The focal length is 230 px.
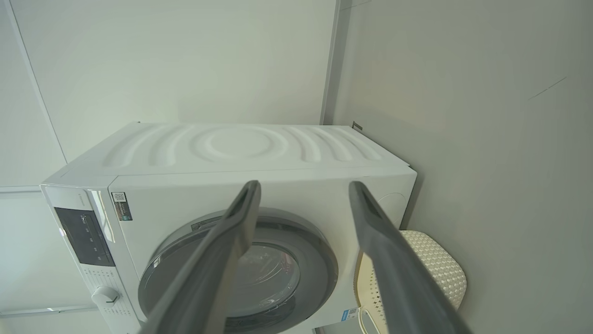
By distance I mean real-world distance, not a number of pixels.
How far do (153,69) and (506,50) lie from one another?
0.786 meters

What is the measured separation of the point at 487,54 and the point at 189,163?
527 mm

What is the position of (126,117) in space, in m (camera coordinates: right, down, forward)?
(-0.503, -0.146, 0.675)

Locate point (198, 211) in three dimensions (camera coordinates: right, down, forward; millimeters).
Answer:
(-170, 81, 407)

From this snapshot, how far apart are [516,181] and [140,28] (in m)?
0.874

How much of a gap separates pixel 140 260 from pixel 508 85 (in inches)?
26.47

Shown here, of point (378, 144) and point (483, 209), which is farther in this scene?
point (378, 144)

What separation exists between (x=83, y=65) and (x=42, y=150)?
0.293m

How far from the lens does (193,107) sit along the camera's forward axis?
0.730 meters

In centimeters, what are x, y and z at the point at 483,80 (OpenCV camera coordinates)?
(28.5, -12.9, 33.4)

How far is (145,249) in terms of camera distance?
423 mm

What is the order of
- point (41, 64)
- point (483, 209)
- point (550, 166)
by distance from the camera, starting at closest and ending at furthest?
point (550, 166)
point (483, 209)
point (41, 64)

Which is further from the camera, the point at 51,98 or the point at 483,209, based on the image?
the point at 51,98

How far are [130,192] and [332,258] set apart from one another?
393 millimetres

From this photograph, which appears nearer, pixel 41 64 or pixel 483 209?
pixel 483 209

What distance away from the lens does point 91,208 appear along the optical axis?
1.208ft

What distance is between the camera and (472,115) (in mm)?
364

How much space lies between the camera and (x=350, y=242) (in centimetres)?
51.5

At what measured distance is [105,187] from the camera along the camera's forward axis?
35.8cm

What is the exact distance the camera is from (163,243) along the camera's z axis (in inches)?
16.54

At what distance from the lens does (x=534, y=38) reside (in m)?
0.256

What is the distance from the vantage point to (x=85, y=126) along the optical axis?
653mm

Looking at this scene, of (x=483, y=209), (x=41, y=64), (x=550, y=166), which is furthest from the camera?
(x=41, y=64)
